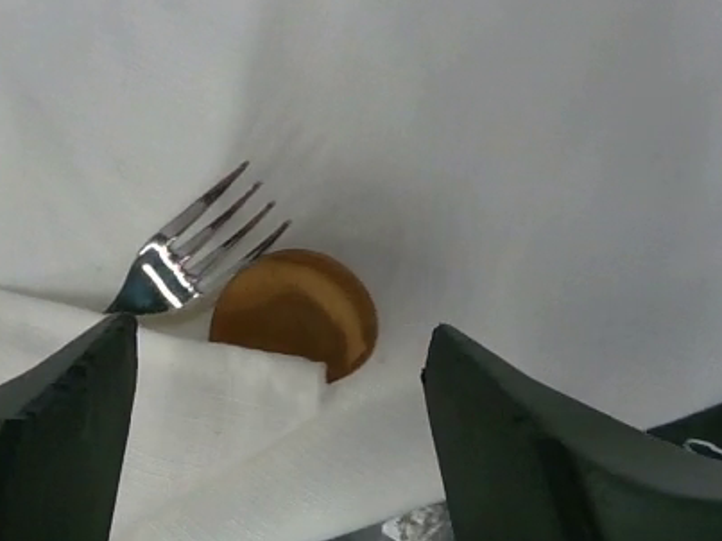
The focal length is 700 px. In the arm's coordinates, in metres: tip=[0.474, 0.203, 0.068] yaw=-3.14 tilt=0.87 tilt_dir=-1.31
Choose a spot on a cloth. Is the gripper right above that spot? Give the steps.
Cloth: at (527, 65)
Going straight down, the gripper lands at: (308, 319)
Gap right in the picture ≈ 0.052 m
Gap up in the picture ≈ 0.064 m
Picture right, in the arm's axes = (cos(yaw), sin(yaw)) = (cos(-3.14), sin(-3.14)) = (-1.000, -0.002)
Picture up, in the arm's axes = (-sin(yaw), cos(yaw)) = (0.002, -1.000)
Move = gap right · picture right + gap up · picture up = 0.052 · (-1.000, -0.002) + 0.064 · (0.002, -1.000) = (-0.052, -0.064) m
New position = tip + move = (0.474, 0.203) + (-0.052, -0.064) = (0.422, 0.139) m
Length of the move = √((-0.052)² + (-0.064)²) = 0.082 m
Lined up (within 0.02 m)? 0.082 ≥ 0.02, so no
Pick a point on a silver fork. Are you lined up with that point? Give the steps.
Silver fork: at (163, 280)
Going straight down, the gripper lands at: (308, 319)
Gap right in the picture ≈ -0.049 m
Gap up in the picture ≈ 0.008 m
Picture right, in the arm's axes = (cos(yaw), sin(yaw)) = (cos(-3.14), sin(-3.14)) = (-1.000, -0.002)
Picture up, in the arm's axes = (-sin(yaw), cos(yaw)) = (0.002, -1.000)
Move = gap right · picture right + gap up · picture up = -0.049 · (-1.000, -0.002) + 0.008 · (0.002, -1.000) = (0.049, -0.008) m
New position = tip + move = (0.474, 0.203) + (0.049, -0.008) = (0.523, 0.195) m
Length of the move = √(0.049² + (-0.008)²) = 0.050 m
Lined up (within 0.02 m)? 0.050 ≥ 0.02, so no
